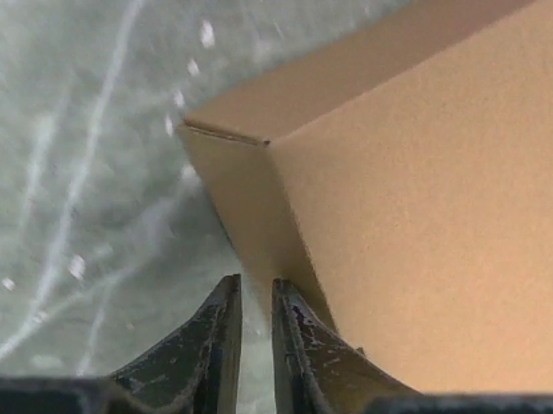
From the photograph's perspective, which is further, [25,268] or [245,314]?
[245,314]

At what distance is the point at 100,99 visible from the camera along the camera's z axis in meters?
0.151

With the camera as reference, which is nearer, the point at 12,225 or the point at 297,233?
the point at 297,233

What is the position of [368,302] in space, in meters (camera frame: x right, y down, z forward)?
(0.024, 0.026, 0.140)

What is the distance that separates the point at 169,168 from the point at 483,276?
0.334 ft

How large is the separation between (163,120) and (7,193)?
5.0 centimetres

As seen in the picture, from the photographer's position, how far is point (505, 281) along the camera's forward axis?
6.43 inches

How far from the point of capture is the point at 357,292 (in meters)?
0.137

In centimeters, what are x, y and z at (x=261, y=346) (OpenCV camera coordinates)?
(-0.6, 5.4, 19.9)

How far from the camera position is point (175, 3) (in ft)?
0.508

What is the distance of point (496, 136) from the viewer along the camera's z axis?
5.76 inches

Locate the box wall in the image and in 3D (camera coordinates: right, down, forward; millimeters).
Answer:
(476, 209), at (57, 1, 149)

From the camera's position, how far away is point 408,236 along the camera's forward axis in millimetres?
139

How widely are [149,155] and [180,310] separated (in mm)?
55

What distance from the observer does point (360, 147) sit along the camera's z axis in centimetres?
12.5

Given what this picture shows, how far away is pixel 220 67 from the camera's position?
166 millimetres

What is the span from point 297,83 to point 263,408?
0.427ft
